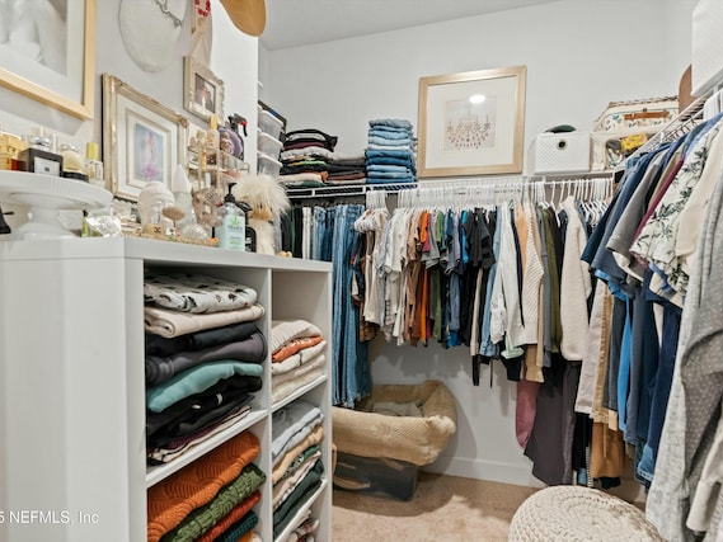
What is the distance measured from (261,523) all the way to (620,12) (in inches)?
109

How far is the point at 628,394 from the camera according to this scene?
109cm

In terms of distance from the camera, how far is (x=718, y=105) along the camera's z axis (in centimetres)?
90

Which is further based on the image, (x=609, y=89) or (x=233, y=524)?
(x=609, y=89)

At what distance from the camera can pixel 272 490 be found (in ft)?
3.33

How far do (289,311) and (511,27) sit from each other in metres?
2.07

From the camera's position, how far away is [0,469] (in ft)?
2.20

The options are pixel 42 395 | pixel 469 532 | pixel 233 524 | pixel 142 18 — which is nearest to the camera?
pixel 42 395

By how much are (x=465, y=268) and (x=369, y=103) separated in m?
1.29

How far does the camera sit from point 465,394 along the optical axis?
7.58 feet

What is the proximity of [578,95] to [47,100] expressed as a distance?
7.66 ft

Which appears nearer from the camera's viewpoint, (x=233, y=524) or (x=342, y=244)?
(x=233, y=524)

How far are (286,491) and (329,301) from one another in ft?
1.88

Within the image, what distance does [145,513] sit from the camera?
1.98ft

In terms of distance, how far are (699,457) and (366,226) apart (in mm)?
1600

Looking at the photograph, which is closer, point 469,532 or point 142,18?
point 142,18

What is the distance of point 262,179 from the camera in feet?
3.88

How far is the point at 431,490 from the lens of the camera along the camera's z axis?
2.10m

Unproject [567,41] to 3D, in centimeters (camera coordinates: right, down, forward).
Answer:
(113, -126, 213)

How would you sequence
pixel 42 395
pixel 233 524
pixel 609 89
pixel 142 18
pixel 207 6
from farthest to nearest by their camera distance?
pixel 609 89 → pixel 207 6 → pixel 142 18 → pixel 233 524 → pixel 42 395

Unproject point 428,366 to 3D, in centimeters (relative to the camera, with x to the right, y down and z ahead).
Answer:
(41, 58, 236)

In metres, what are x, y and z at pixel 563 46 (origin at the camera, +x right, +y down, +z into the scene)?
(1.11, -1.24, 2.14)

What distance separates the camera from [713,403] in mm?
621
